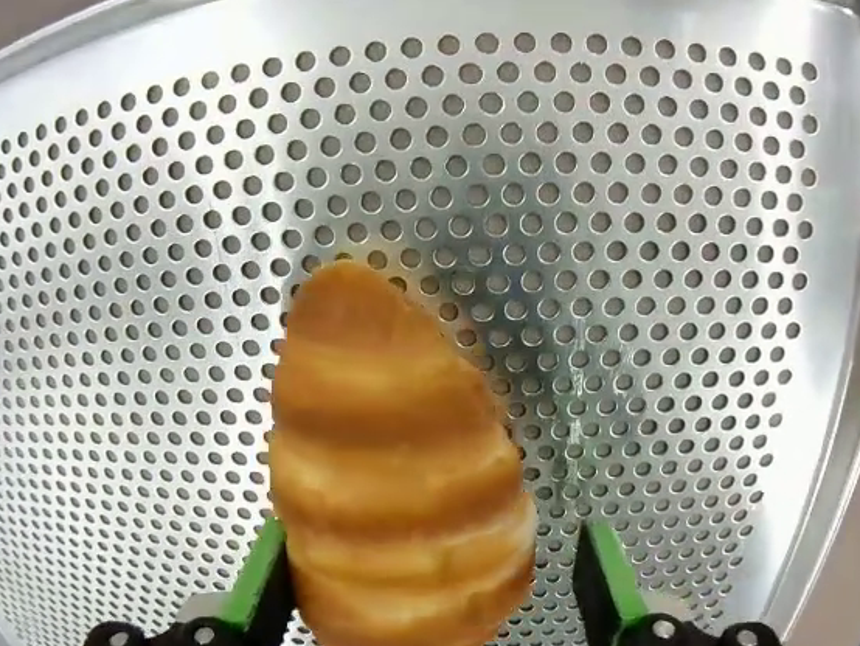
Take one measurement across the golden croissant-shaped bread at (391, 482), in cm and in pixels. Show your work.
Physical size ≈ 5.4 cm
Edges: (275, 511), (516, 451)
Apparent size = √((516 − 275)² + (511 − 451)²) = 248 px
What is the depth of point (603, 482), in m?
0.154
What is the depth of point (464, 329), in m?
0.139
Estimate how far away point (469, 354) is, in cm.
14.0
